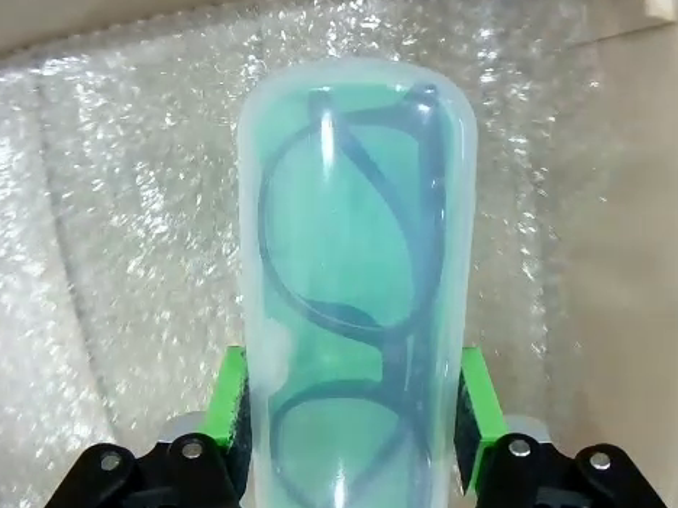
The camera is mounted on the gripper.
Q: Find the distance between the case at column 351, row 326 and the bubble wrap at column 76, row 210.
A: 14.3cm
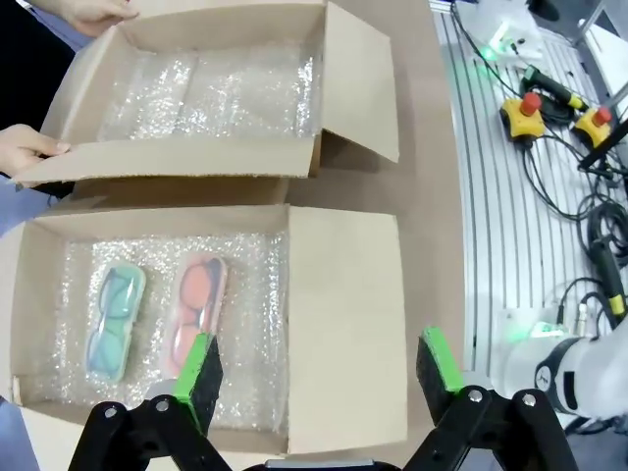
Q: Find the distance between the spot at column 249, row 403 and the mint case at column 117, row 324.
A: 20.4cm
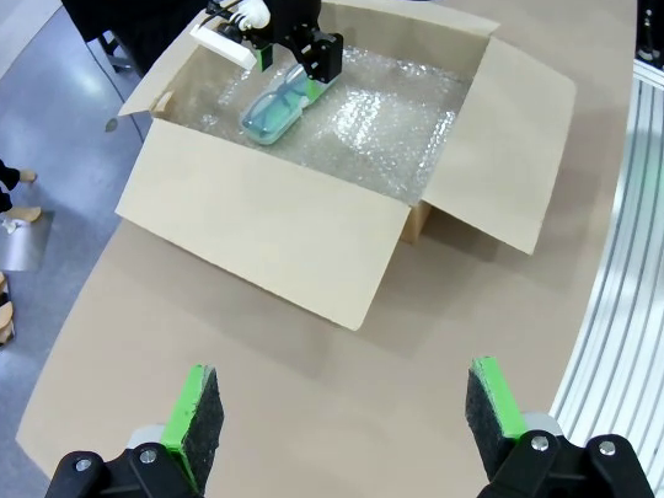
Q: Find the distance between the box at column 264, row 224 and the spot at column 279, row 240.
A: 2.4cm
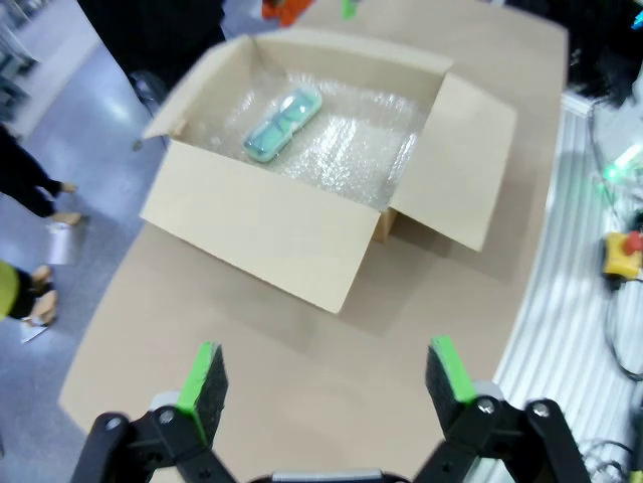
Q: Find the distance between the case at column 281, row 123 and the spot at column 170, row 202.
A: 22.4cm
